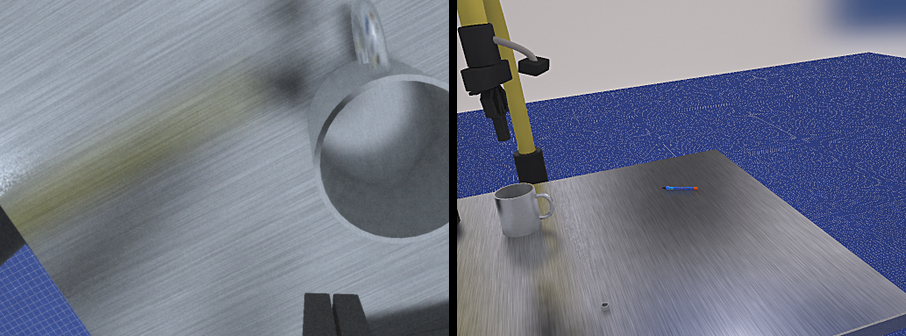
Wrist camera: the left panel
Gripper needs to face the mug at pixel (394, 143). What's the shift across and up/down?
[A] right 61 millimetres, then up 6 millimetres
[B] left 61 millimetres, then up 6 millimetres

[A] right 61 millimetres, then up 6 millimetres

I need the approach-axis distance from the fingertips to the mug at pixel (394, 143).
[A] 93 millimetres
[B] 46 millimetres
[C] 187 millimetres

[C] 187 millimetres

